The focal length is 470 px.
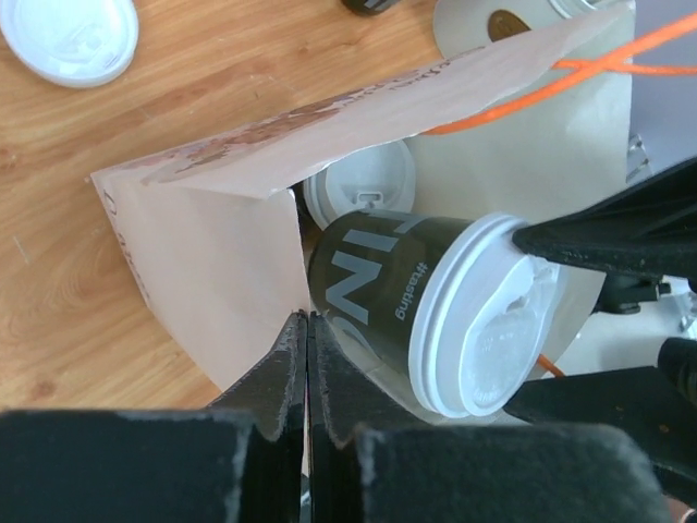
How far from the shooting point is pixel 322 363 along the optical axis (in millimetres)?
99

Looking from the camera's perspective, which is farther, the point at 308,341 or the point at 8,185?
the point at 8,185

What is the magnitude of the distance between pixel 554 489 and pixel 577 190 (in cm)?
25.6

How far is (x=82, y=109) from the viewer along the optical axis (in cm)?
35.3

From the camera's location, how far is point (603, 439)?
35mm

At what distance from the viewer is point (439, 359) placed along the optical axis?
17.7cm

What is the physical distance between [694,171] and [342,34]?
15.11 inches

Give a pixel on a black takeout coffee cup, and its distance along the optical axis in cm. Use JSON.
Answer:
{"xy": [387, 289], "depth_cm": 19.4}

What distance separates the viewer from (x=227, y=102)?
41.4cm

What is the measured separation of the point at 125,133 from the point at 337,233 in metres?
0.239

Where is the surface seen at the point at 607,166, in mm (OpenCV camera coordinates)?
(129, -48, 245)

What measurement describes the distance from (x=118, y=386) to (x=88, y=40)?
0.267 metres

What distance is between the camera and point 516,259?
17.5 cm

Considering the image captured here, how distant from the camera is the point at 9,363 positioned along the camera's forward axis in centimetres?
31.9

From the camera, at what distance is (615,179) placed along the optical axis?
0.245 m

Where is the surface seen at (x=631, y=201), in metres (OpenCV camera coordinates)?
(0.104, -0.022, 0.182)

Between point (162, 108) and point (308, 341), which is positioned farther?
point (162, 108)

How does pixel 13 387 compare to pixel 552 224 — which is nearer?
pixel 552 224
